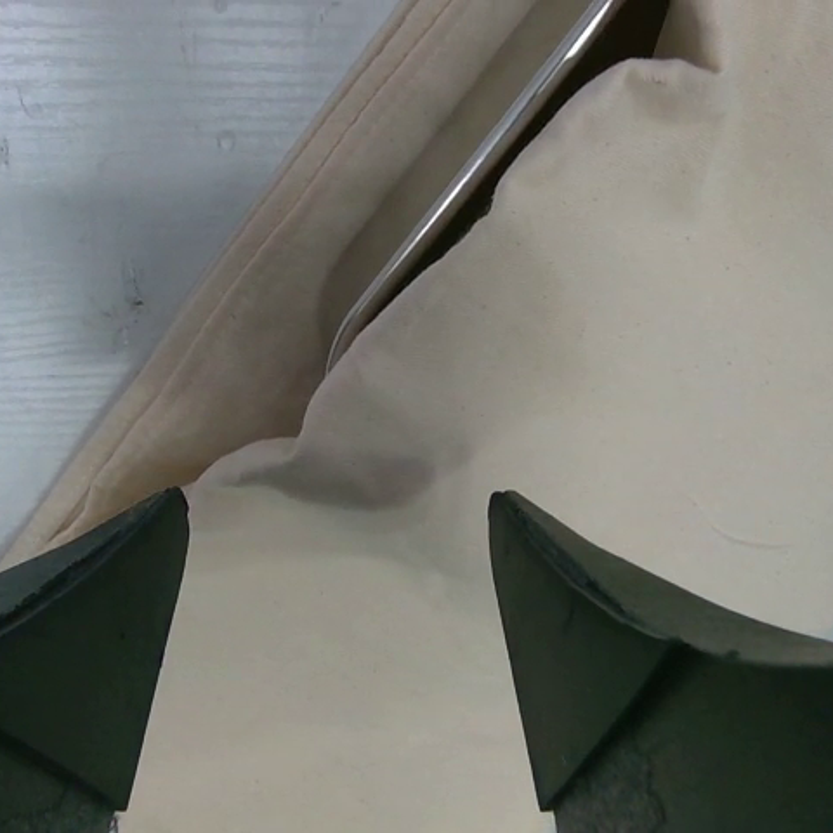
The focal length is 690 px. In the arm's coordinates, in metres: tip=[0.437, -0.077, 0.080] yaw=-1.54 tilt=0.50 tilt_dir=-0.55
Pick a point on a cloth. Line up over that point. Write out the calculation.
Cloth: pixel (669, 346)
Spot straight below the gripper: (316, 451)
Offset right in the picture ≈ 0.104 m
Offset up in the picture ≈ 0.016 m
Picture right, in the arm's axes = (cos(yaw), sin(yaw)) = (cos(-1.54), sin(-1.54)) = (0.031, -1.000)
Picture up, in the arm's axes = (-sin(yaw), cos(yaw)) = (1.000, 0.031)
Move = offset right × picture right + offset up × picture up = 0.104 × (0.031, -1.000) + 0.016 × (1.000, 0.031) = (0.019, -0.104) m
New position = tip + move = (0.437, -0.077) + (0.019, -0.104) = (0.456, -0.181) m
Distance to move = √(0.019² + (-0.104)²) = 0.106 m
Already lined up (within 0.02 m)? 0.106 ≥ 0.02, so no
